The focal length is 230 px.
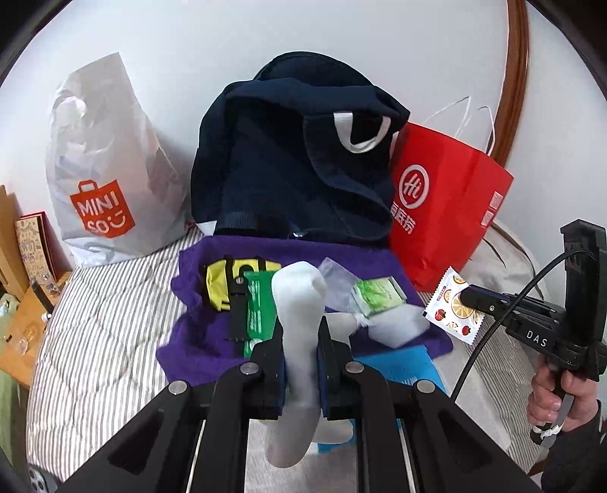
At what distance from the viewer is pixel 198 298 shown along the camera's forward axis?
245mm

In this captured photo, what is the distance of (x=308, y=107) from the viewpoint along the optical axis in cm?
24.9

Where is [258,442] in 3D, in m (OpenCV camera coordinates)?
(-0.041, 0.176, 0.176)

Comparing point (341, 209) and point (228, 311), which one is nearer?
point (228, 311)

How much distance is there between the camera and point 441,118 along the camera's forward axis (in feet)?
1.34

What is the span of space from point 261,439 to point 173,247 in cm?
32.6

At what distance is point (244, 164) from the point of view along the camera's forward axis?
1.244 ft

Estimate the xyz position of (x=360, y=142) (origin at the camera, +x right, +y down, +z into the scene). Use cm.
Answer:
(9.0, -18.0, 30.6)

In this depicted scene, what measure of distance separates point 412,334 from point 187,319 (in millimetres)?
272

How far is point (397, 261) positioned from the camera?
1.295 feet

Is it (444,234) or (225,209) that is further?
(225,209)

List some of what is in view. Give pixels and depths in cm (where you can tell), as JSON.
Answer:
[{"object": "white sock", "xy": [298, 322], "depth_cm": 8.9}, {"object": "striped bedding", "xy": [99, 334]}, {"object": "pale green tissue pack", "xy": [377, 297], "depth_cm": 31.9}, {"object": "green packet", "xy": [260, 314], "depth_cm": 27.4}, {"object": "purple towel", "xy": [197, 341], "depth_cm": 22.7}, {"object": "yellow pouch", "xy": [218, 281], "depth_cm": 28.9}]

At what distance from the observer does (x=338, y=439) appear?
0.10 metres

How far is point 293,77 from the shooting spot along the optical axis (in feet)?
1.01

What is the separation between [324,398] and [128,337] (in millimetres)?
278

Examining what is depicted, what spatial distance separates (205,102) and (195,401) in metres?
0.46

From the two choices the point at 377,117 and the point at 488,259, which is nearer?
the point at 377,117

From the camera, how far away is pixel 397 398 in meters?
0.06
